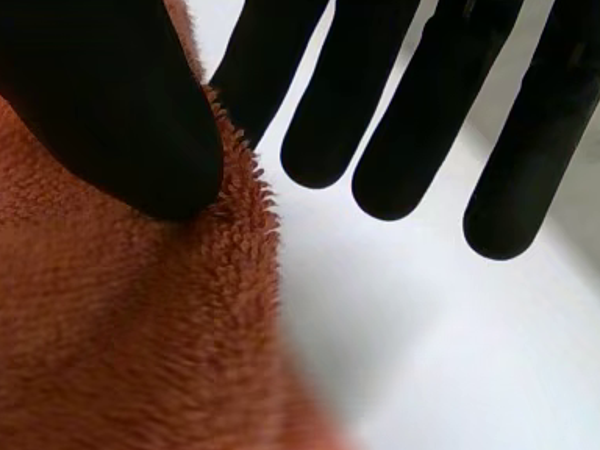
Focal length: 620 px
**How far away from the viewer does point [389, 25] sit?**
13.3 centimetres

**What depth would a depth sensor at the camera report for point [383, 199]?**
13.5 centimetres

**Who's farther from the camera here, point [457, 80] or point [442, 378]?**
Point [442, 378]

